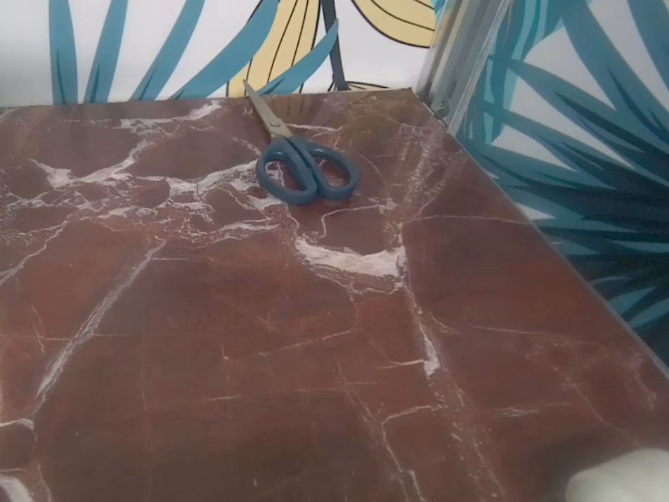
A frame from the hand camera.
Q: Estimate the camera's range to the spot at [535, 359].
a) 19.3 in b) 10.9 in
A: b)
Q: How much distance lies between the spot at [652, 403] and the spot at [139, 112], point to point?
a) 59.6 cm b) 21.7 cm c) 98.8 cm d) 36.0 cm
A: d)
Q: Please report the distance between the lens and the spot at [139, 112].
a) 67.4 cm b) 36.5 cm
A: b)
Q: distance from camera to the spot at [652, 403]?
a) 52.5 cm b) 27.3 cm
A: b)
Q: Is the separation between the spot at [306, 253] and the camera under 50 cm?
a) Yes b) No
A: a)
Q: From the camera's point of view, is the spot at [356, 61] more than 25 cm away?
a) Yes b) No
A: a)
